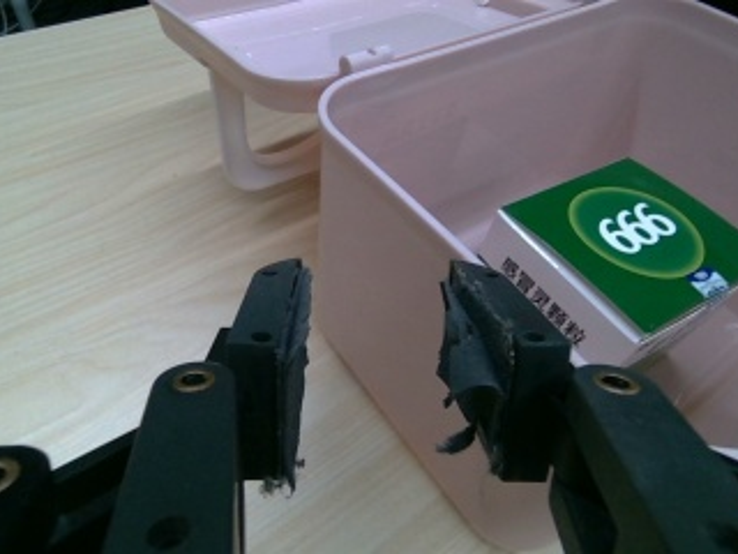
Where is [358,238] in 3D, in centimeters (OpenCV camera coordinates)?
(-0.4, -1.4, 17.9)

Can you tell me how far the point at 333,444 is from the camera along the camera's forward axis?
221 millimetres

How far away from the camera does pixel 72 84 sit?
0.372m

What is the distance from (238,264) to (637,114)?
23.9 cm

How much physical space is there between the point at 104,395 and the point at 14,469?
0.189 metres

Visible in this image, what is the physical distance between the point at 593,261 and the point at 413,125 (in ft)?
0.299

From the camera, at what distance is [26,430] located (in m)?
0.207

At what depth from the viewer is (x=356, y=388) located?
0.240 m

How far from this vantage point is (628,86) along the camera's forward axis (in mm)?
282

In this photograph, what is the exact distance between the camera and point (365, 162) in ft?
0.502

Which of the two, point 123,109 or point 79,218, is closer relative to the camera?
point 79,218

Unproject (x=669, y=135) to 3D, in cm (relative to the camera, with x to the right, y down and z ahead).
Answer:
(16.3, -7.7, 28.2)

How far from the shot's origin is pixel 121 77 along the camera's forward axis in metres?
0.385

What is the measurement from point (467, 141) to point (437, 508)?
16.7cm

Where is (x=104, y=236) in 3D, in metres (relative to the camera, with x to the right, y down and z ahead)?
(-0.154, -0.024, 0.280)

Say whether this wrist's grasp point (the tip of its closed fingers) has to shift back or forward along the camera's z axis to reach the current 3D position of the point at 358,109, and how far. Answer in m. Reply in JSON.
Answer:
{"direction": "forward", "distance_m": 0.075}

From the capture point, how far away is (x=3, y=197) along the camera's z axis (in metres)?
0.290

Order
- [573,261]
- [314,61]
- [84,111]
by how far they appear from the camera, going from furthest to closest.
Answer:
[84,111] → [314,61] → [573,261]

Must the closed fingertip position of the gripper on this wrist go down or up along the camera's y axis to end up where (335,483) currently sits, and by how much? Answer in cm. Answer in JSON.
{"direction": "down", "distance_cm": 8.0}

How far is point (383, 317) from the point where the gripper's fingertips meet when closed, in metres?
0.076

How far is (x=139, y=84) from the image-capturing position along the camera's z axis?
0.381 m

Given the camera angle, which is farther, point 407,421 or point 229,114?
point 229,114

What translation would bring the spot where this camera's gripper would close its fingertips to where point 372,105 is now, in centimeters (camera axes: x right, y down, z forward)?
(-0.1, -7.4, 7.9)

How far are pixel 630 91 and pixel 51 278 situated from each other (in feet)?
1.088

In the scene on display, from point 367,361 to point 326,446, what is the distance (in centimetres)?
4.2

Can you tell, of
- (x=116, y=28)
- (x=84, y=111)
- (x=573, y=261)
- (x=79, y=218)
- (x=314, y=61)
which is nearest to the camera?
(x=573, y=261)

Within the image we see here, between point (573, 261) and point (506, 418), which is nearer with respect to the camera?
point (506, 418)
